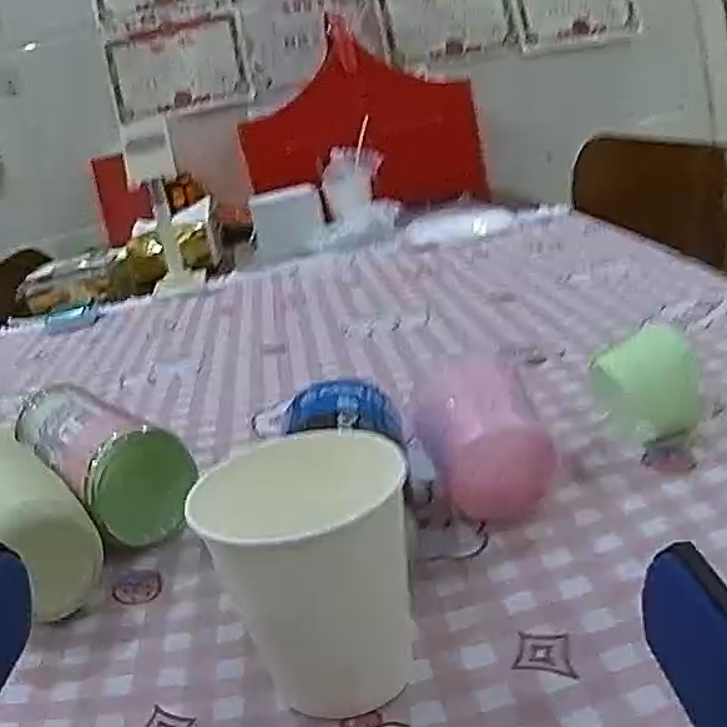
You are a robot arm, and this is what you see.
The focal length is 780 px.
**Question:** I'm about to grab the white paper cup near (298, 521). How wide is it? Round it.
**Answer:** 6 centimetres or so.

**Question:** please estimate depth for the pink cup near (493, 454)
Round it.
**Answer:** The depth is 34 centimetres.

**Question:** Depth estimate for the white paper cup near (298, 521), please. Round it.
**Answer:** Roughly 23 centimetres from the viewpoint.

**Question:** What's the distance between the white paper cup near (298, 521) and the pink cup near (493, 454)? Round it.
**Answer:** About 13 centimetres, straight-line.

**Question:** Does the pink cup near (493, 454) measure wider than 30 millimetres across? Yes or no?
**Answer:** yes

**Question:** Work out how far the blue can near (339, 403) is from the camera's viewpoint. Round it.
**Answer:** Roughly 37 centimetres from the viewpoint.

